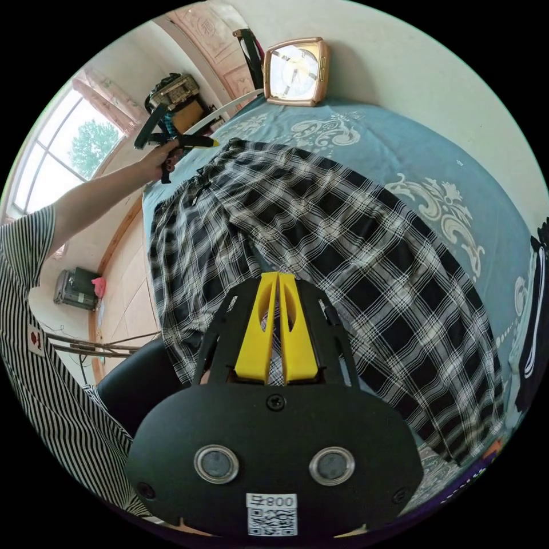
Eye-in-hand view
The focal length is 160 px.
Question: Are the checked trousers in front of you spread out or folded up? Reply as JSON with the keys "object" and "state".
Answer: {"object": "checked trousers", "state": "spread out"}

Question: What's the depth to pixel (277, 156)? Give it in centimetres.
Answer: 30.0

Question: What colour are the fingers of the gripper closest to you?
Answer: Bright yellow

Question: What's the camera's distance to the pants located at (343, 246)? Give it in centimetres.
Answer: 19.9

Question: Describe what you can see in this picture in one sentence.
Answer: A person in a striped top holds a second gripper beside plaid trousers spread out on a patterned bed, with a clock behind them and a window to the left.

